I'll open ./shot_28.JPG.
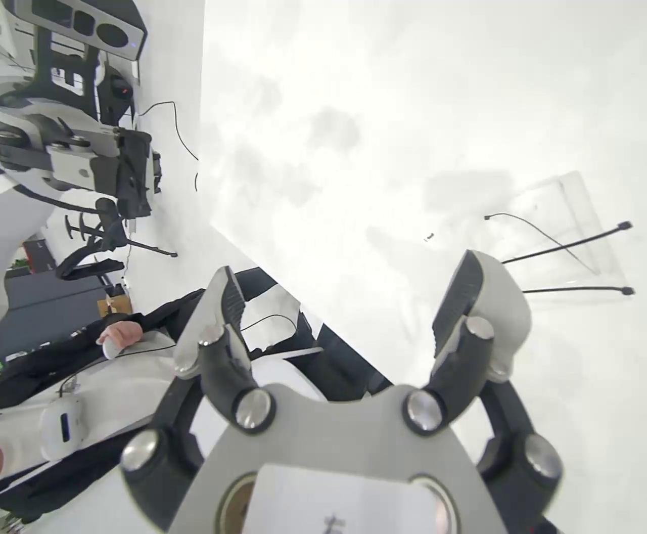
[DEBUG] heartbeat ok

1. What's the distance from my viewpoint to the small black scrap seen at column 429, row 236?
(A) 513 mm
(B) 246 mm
B
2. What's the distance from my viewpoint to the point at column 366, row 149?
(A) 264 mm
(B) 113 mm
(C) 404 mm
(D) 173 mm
A
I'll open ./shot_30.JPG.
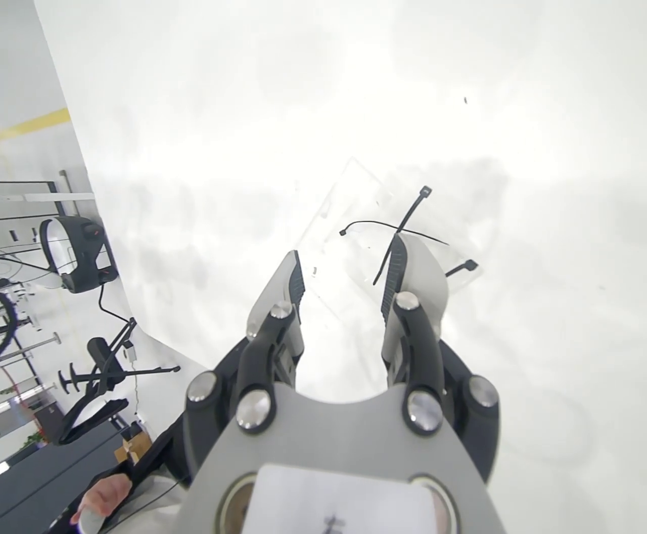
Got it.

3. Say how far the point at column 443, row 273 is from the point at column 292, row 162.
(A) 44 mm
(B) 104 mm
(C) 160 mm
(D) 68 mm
C
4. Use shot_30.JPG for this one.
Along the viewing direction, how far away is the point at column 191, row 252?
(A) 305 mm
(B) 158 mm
A
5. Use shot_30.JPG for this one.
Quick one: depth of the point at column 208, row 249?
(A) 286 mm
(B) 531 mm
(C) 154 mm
A
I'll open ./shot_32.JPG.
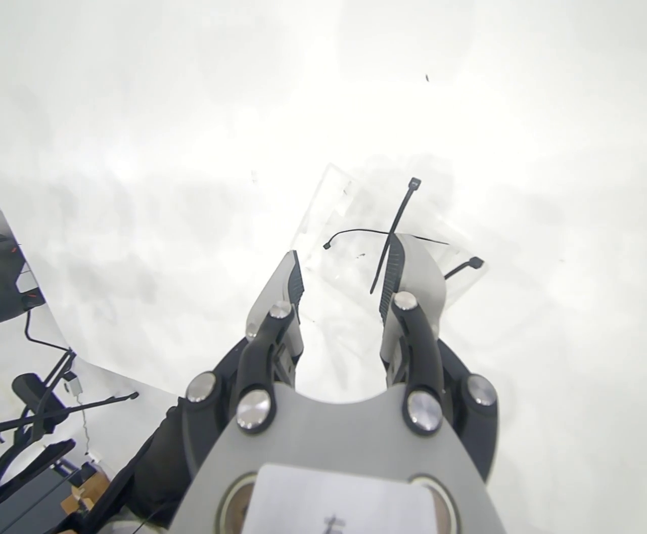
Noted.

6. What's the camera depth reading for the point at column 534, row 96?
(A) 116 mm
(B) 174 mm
A
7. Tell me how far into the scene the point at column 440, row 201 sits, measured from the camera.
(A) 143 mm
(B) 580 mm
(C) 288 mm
A
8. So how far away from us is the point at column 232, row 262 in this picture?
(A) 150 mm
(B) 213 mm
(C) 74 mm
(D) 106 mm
B
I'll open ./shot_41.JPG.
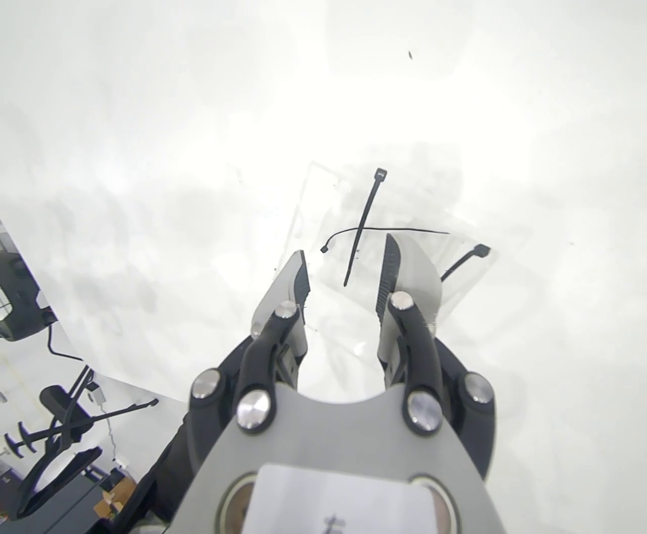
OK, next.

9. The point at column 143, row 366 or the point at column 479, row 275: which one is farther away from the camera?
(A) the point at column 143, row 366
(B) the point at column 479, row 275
A
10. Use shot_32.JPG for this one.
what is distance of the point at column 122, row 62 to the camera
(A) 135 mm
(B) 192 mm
B
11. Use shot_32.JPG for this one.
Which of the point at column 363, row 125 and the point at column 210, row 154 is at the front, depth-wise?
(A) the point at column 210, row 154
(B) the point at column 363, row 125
B
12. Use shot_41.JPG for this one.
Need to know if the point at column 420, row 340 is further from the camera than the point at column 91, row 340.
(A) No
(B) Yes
A
